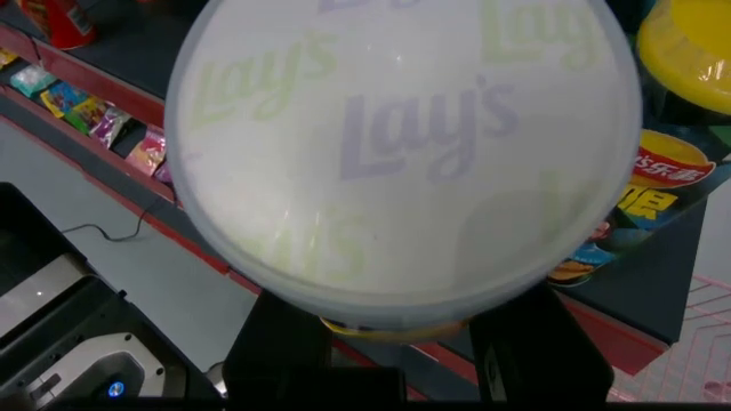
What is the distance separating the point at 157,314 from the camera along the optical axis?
128.2 centimetres

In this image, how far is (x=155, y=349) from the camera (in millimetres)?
441

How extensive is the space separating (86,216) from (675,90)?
181.0 centimetres

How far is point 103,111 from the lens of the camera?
3.525 ft

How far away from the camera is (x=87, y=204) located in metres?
1.52

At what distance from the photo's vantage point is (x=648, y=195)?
196 mm

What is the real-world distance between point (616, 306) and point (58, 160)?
2.02 metres

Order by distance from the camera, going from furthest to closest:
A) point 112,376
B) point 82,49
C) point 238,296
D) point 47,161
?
point 47,161 > point 238,296 > point 82,49 > point 112,376

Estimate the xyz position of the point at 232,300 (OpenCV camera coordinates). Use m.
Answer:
(-0.433, 0.311, 1.261)

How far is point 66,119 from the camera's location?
1073 mm

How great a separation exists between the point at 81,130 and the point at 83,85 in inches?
24.21

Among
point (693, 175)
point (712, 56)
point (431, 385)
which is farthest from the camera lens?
point (431, 385)

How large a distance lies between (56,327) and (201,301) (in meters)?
0.86

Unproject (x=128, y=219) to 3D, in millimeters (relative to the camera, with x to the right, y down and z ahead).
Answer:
(-900, 51, 1463)

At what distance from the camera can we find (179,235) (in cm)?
132.2

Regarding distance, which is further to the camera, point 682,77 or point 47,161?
point 47,161

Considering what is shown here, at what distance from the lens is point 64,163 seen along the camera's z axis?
1615mm

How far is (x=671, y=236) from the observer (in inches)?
12.63

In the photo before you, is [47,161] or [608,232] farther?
[47,161]

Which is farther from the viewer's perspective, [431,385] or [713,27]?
[431,385]

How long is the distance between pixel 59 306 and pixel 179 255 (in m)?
0.95

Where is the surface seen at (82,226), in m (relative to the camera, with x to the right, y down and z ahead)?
(-1.089, 0.077, 1.482)

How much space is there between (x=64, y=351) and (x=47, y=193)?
1.49 meters
